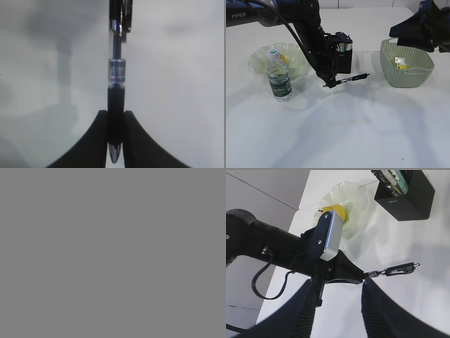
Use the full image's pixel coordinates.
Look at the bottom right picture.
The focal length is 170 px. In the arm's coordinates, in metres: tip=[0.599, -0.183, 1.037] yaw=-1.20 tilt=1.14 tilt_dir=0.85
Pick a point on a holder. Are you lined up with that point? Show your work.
Holder: at (404, 200)
Going straight down, the gripper lands at: (445, 316)
Error right in the image ≈ 0.009 m (as if seen from straight overhead; perspective puts the point's pixel left of the landing spot)
Error up in the image ≈ 0.197 m
Image right, in the arm's axes = (cos(yaw), sin(yaw)) = (cos(-1.20), sin(-1.20)) = (0.362, -0.932)
Image up, in the arm's axes = (-sin(yaw), cos(yaw)) = (0.932, 0.362)
Move = error right × image right + error up × image up = 0.009 × (0.362, -0.932) + 0.197 × (0.932, 0.362) = (0.187, 0.063) m
Target = tip + move = (0.599, -0.183) + (0.187, 0.063) = (0.786, -0.120) m
Distance to move = √(0.187² + 0.063²) = 0.197 m
Lined up (within 0.02 m)? 0.197 ≥ 0.02, so no
